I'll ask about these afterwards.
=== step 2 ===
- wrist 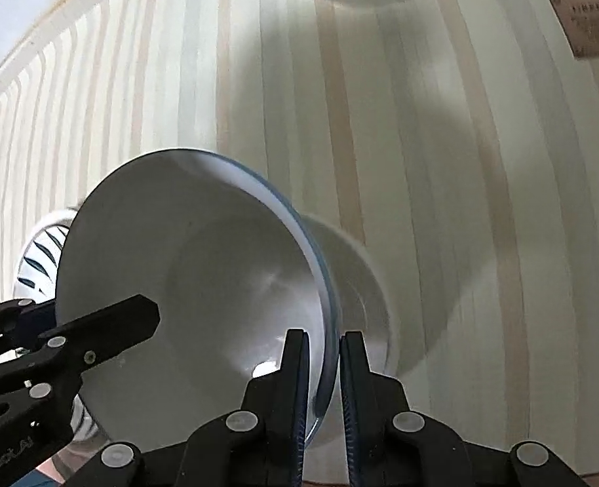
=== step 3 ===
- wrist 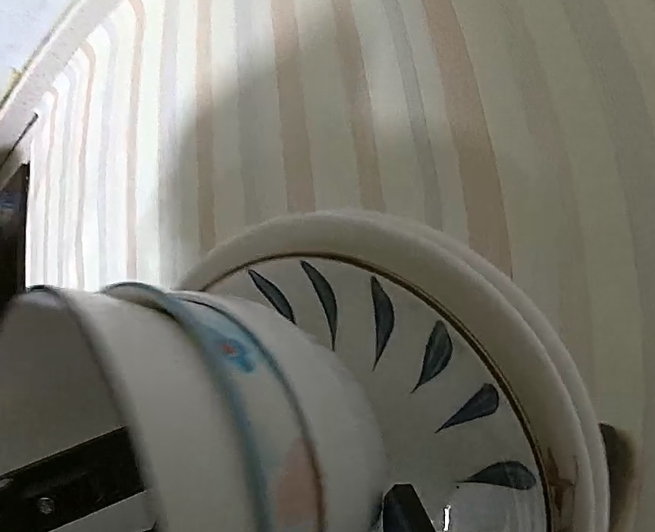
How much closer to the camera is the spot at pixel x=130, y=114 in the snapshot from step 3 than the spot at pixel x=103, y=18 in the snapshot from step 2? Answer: 7.2 cm
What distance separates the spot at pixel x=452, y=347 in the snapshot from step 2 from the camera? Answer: 19.0 cm
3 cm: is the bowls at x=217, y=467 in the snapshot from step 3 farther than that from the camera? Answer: yes
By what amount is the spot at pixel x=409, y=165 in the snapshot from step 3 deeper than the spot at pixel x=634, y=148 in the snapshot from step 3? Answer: 4.7 cm
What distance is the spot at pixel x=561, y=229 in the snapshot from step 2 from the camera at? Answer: 16.9 cm
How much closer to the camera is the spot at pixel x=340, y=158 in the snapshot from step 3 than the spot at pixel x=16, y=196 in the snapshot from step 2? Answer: 23.4 cm
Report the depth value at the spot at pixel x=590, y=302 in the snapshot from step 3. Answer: 12.7 cm
